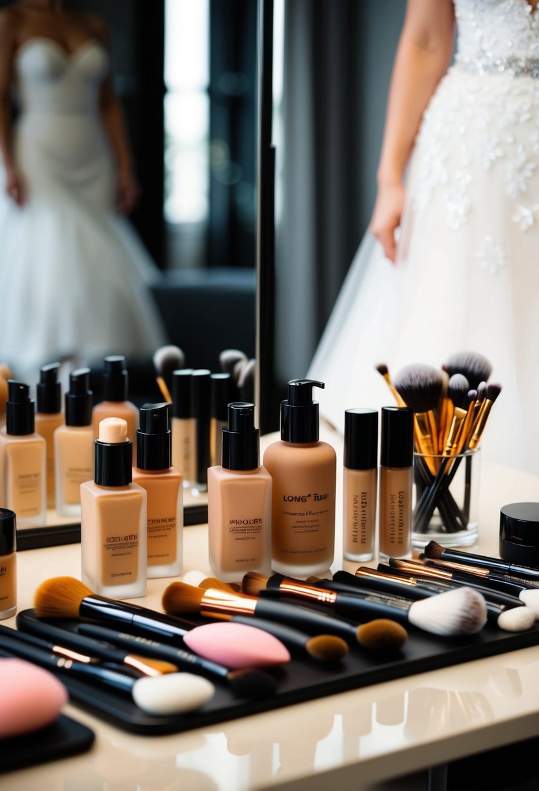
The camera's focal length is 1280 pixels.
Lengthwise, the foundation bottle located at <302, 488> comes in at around 5.6 in.
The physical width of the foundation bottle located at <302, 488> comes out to 1.7 in.
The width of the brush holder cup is 2.0 in.
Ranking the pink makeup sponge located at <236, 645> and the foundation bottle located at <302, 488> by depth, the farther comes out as the foundation bottle.
